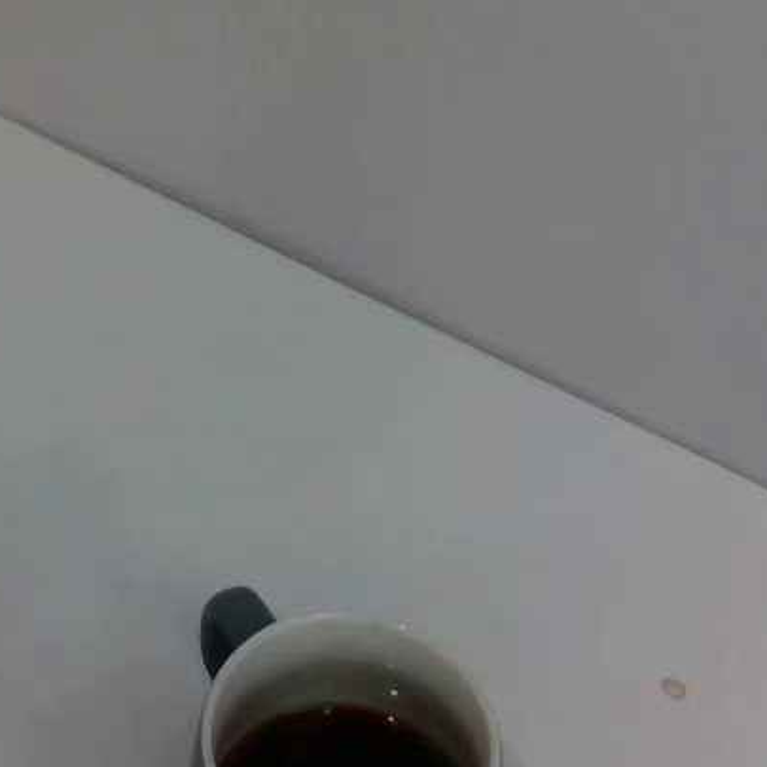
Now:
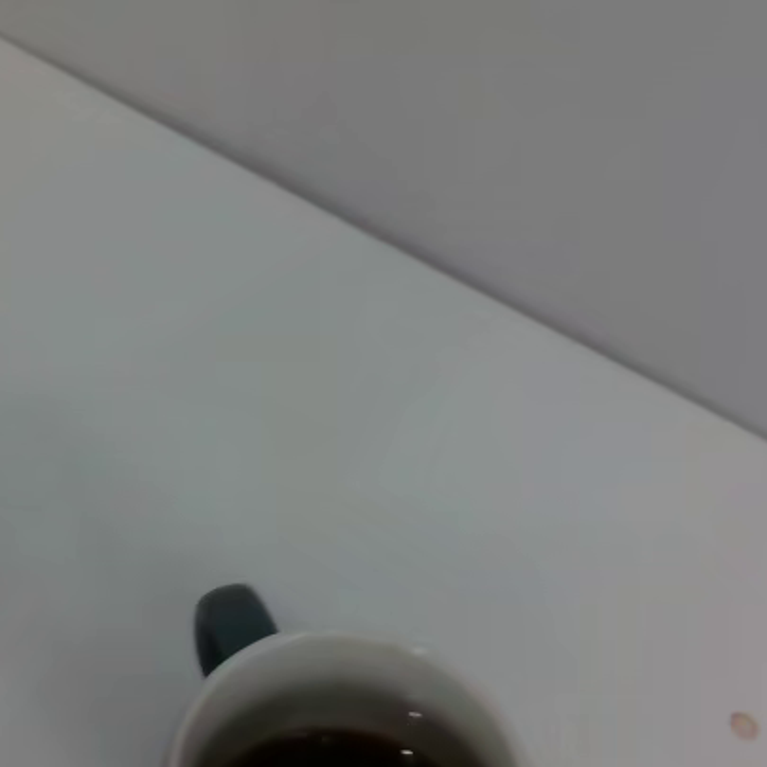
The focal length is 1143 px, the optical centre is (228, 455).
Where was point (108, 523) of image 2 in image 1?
[114, 546]
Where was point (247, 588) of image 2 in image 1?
[247, 589]
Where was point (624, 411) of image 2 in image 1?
[557, 428]
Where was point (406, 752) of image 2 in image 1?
[391, 719]
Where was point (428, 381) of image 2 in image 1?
[387, 410]
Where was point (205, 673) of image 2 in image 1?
[215, 667]
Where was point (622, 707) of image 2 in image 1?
[571, 678]
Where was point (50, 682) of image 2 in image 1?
[75, 686]
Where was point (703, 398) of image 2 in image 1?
[624, 414]
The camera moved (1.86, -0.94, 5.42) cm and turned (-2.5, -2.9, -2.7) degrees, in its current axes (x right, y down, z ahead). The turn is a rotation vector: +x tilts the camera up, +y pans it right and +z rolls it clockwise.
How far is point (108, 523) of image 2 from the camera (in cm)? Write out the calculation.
In image 1: (114, 546)
Lens distortion: small
Corrected for the turn = (114, 546) rotated by (2.5, 2.9, 2.7) degrees = (169, 492)
Disparity in x = 169 − 108 = 61 px
Pixels from centre = 169 − 228 = -59 px
Depth = (focal length × move right − pixels from centre × move ahead) / disparity = (1143 × 1.86 − (-59) × 5.42) / 61 = (2125.98 − (-319.78)) / 61 = 2445.76 / 61 = 40.1 cm
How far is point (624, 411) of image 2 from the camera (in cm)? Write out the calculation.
In image 1: (557, 428)
Lens distortion: small
Corrected for the turn = (557, 428) rotated by (2.5, 2.9, 2.7) degrees = (623, 394)
Disparity in y = 394 − 411 = -17 px
Pixels from centre = 394 − 455 = -61 px
Depth = (focal length × move down − pixels from centre × move ahead) / disparity = (1143 × (-0.94) − (-61) × 5.42) / (-17) = (-1074.42 − (-330.62)) / (-17) = -743.8 / (-17) = 43.8 cm
